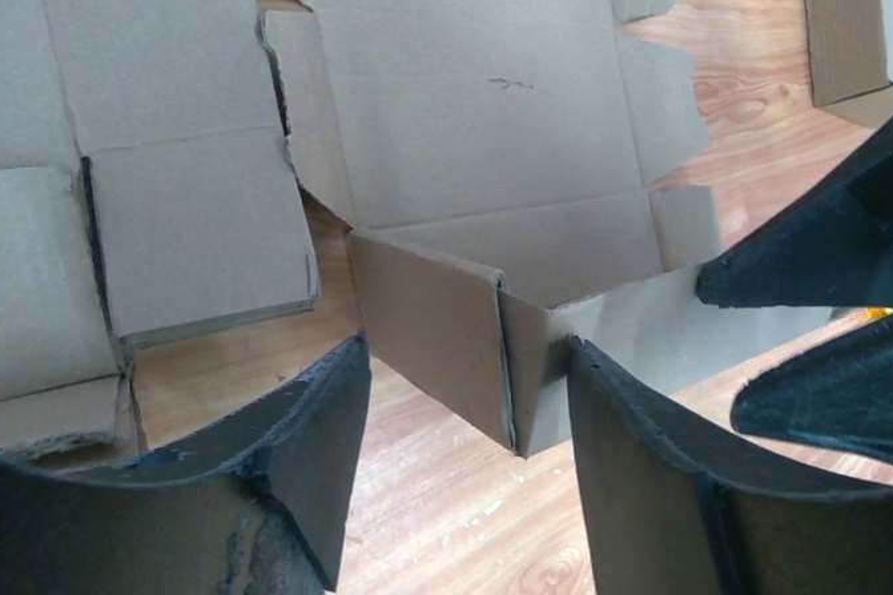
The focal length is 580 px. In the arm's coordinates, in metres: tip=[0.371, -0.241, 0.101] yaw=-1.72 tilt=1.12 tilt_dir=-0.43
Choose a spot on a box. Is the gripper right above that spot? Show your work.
Box: pixel (493, 121)
Going straight down, the gripper lands at: (351, 354)
Error right in the image ≈ 0.062 m
Error up in the image ≈ 0.110 m
Image right, in the arm's axes = (cos(yaw), sin(yaw)) = (cos(-1.72), sin(-1.72)) = (-0.149, -0.989)
Image up, in the arm's axes = (-sin(yaw), cos(yaw)) = (0.989, -0.149)
Move = error right × image right + error up × image up = 0.062 × (-0.149, -0.989) + 0.110 × (0.989, -0.149) = (0.100, -0.078) m
New position = tip + move = (0.371, -0.241) + (0.100, -0.078) = (0.471, -0.319) m
Distance to move = √(0.100² + (-0.078)²) = 0.127 m
Lined up (within 0.02 m)? 0.127 ≥ 0.02, so no
